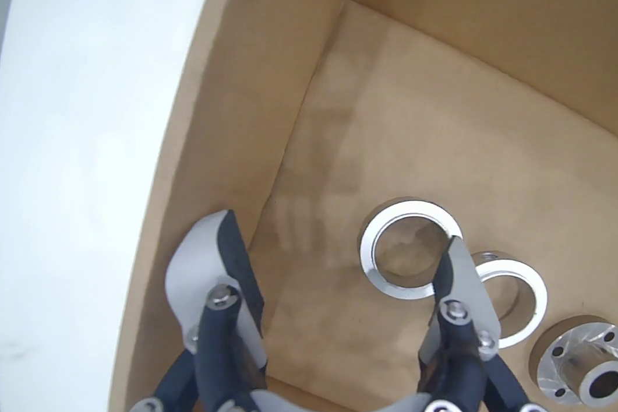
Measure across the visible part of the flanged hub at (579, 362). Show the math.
Actual size ≈ 4.5 cm
Edges: (577, 317), (582, 404)
Apparent size = √((582 − 577)² + (404 − 317)²) = 87 px
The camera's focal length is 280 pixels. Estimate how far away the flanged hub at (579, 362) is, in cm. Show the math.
Distance = focal length × actual size / apparent size = 280 × 4.5 / 87 = 14.5 cm
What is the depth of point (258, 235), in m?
0.144
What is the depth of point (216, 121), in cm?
8.0
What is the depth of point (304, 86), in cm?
12.0
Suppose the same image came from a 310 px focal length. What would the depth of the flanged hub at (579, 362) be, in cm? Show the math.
Distance = focal length × actual size / apparent size = 310 × 4.5 / 87 = 16.0 cm
